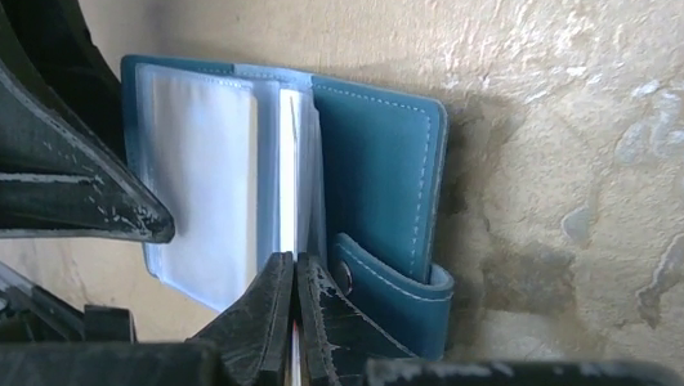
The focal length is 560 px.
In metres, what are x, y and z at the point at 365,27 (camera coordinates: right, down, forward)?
(0.007, -0.048, 0.163)

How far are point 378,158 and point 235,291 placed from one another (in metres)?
0.068

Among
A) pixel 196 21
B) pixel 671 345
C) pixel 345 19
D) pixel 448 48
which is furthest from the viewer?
pixel 196 21

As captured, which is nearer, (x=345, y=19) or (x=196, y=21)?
(x=345, y=19)

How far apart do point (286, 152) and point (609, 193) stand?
0.252ft

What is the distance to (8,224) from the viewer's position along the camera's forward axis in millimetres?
196

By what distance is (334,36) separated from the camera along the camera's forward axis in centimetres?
17.3

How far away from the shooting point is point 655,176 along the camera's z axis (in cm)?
11.7

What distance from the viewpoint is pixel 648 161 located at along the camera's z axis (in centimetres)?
11.7

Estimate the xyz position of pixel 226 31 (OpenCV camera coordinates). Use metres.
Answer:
(-0.045, -0.063, 0.212)

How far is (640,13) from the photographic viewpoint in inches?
4.43

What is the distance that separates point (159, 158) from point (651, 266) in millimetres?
156

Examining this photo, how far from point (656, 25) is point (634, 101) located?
0.015m

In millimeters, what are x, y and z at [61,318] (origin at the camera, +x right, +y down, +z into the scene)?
(-225, 101, 435)

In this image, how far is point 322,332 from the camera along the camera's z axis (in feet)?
0.296

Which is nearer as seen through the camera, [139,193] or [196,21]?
[139,193]

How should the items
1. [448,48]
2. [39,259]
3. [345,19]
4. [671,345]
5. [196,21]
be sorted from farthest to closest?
[39,259], [196,21], [345,19], [448,48], [671,345]

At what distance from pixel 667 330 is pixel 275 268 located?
8.4 centimetres

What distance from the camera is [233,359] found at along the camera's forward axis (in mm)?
78

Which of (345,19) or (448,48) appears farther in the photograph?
(345,19)

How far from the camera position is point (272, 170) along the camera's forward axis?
0.514ft

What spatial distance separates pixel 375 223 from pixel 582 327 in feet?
0.177

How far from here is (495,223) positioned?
0.475 ft
